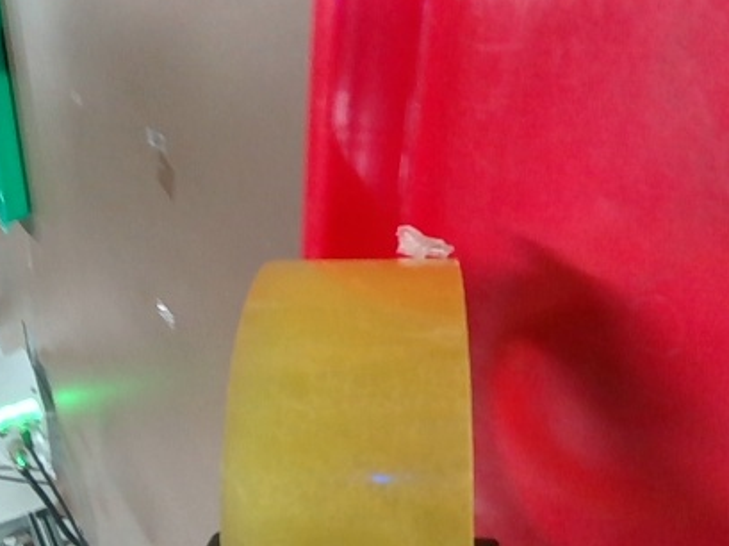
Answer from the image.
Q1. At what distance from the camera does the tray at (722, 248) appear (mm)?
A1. About 156 mm from the camera.

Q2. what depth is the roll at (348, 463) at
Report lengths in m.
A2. Close to 0.121 m.

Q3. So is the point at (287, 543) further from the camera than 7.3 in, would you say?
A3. no

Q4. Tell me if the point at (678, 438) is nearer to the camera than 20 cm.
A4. yes

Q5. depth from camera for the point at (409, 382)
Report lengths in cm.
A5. Approximately 12.8 cm.

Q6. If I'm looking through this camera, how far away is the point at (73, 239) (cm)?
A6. 74.9 cm from the camera.

